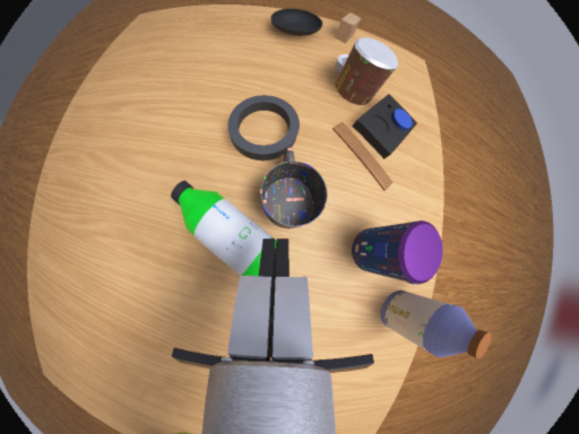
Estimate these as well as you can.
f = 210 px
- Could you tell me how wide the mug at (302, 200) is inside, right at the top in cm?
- 7.4 cm
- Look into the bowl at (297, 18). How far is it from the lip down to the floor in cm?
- 2.8 cm
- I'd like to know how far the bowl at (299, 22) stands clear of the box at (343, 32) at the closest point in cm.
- 3.4 cm
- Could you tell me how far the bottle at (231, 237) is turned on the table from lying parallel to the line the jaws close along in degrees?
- 38 deg
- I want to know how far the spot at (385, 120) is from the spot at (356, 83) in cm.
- 8.1 cm
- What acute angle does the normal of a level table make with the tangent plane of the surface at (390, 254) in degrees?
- 0 deg
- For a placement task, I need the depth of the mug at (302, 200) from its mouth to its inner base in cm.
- 5.9 cm
